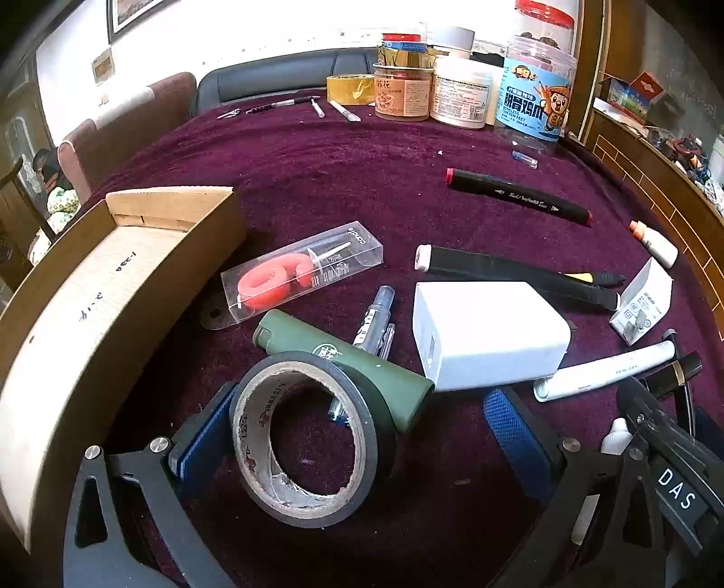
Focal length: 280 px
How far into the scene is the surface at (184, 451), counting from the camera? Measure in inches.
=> Roughly 2.4 inches.
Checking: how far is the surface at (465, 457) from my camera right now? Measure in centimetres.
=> I'd estimate 9.4 centimetres.
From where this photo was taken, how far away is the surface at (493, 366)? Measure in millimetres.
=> The camera is 89 millimetres from the surface at (493, 366).
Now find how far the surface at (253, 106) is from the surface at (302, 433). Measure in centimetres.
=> They're about 58.3 centimetres apart.
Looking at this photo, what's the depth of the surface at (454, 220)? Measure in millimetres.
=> About 181 millimetres from the camera.
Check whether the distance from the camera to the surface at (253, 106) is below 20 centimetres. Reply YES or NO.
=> NO
